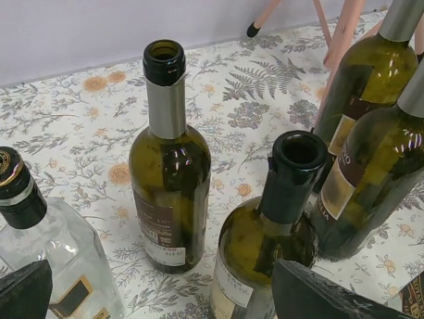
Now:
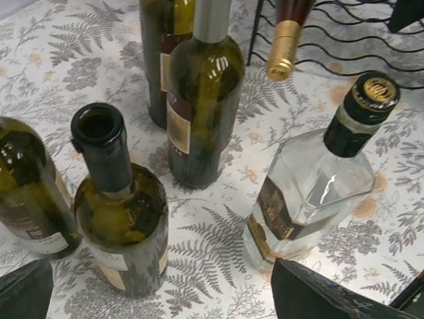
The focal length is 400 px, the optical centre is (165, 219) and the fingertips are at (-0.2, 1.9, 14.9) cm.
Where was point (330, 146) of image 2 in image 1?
out of view
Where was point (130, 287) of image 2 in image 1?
out of view
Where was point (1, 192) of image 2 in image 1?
[157, 189]
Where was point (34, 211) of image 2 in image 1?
[175, 218]
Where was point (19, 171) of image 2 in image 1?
[181, 176]
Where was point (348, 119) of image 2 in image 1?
out of view
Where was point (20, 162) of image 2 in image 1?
[186, 169]
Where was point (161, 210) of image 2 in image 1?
[307, 260]
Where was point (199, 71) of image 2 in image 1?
[385, 142]
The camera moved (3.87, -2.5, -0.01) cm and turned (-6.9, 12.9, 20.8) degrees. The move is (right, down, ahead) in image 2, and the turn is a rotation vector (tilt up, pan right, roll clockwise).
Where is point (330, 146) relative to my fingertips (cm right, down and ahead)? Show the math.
Same point in image 1: out of view, so can't triangulate
Depth by eye ~ 27.9 cm
Right of the camera = (x - centre x) * depth / focal length = (330 - 165) * 27.9 / 400 = 11.5 cm
Down from the camera = (y - centre y) * depth / focal length = (146 - 219) * 27.9 / 400 = -5.1 cm
From the fingertips = (right, down, depth) - fingertips = (11.5, -5.1, 27.9) - (-0.2, 1.9, 14.9) = (11.7, -7.0, 13.0) cm
If I closed now, would that point be between the fingertips? no
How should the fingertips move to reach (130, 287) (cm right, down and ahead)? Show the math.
Same point in image 1: out of view, so can't triangulate
Depth by eye ~ 40.9 cm
Right of the camera = (x - centre x) * depth / focal length = (130 - 165) * 40.9 / 400 = -3.6 cm
Down from the camera = (y - centre y) * depth / focal length = (287 - 219) * 40.9 / 400 = 7.0 cm
From the fingertips = (right, down, depth) - fingertips = (-3.6, 7.0, 40.9) - (-0.2, 1.9, 14.9) = (-3.4, 5.1, 26.0) cm
If I closed now, would that point be between the fingertips? no
